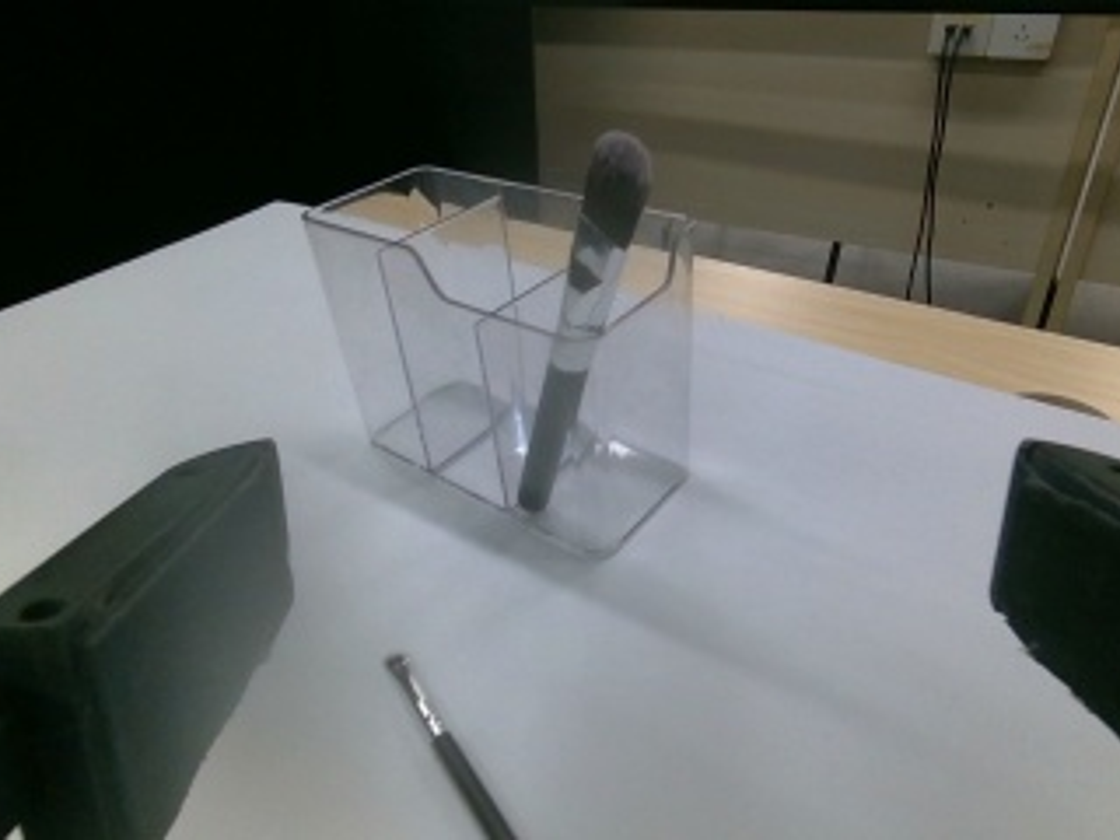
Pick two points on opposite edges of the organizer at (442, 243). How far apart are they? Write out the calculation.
Actual size ≈ 11.2 cm
Edge pixels: (466, 490), (526, 188)
Size in the image = √((526 − 466)² + (490 − 188)²) = 308 px
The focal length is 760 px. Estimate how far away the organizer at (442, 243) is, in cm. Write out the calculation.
Depth = focal length × actual size / size in the image = 760 × 11.2 / 308 = 27.6 cm
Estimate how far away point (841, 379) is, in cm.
33.0
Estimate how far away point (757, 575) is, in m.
0.24
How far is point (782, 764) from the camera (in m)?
0.19
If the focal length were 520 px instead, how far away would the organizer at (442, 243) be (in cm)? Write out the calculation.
Depth = focal length × actual size / size in the image = 520 × 11.2 / 308 = 18.9 cm
